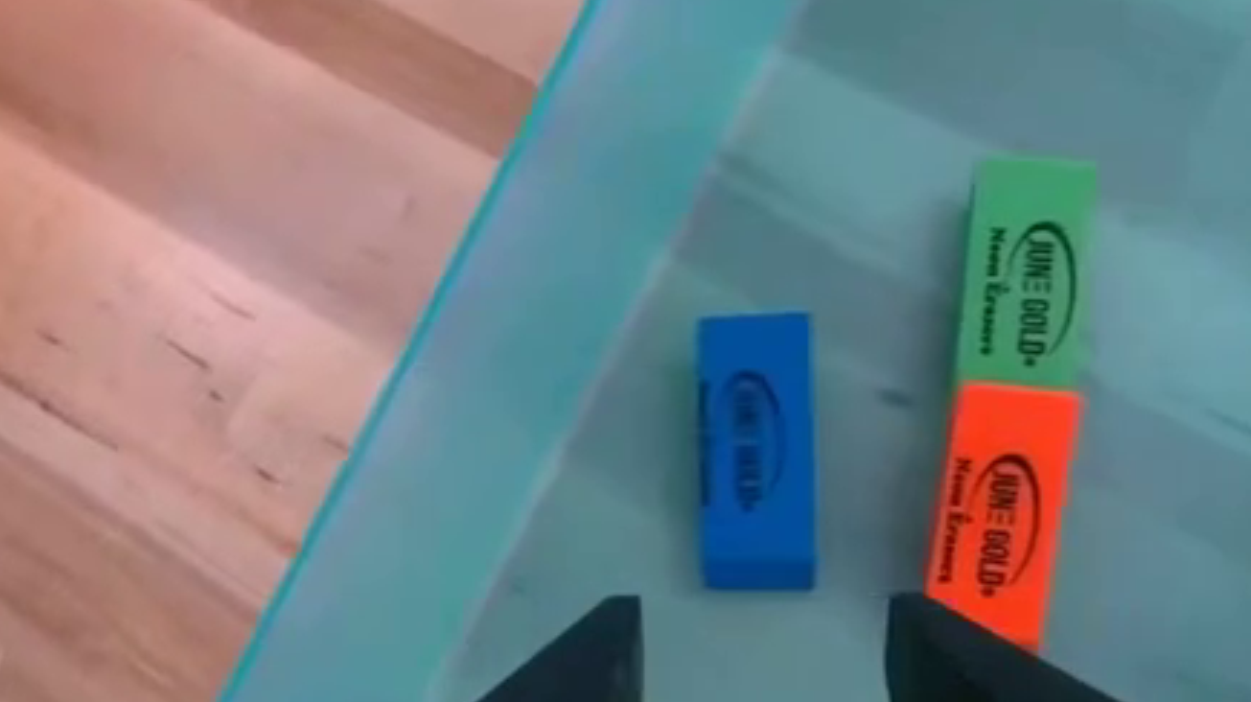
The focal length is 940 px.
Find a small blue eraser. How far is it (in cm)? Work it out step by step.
Position in the image: (749, 346)
Edge pixels: (754, 318), (759, 588)
Apparent size = sqrt((759 - 754)^2 + (588 - 318)^2) = 270 px
True size ≈ 4.9 cm
Depth = focal length * true size / apparent size = 940 * 4.9 / 270 = 17.1 cm
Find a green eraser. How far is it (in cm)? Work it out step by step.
Position in the image: (1036, 194)
Edge pixels: (1018, 383), (1038, 159)
Apparent size = sqrt((1038 - 1018)^2 + (383 - 159)^2) = 225 px
True size ≈ 3.9 cm
Depth = focal length * true size / apparent size = 940 * 3.9 / 225 = 16.3 cm
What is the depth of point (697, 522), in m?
0.18
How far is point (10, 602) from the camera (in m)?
0.20
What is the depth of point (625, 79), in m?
0.18
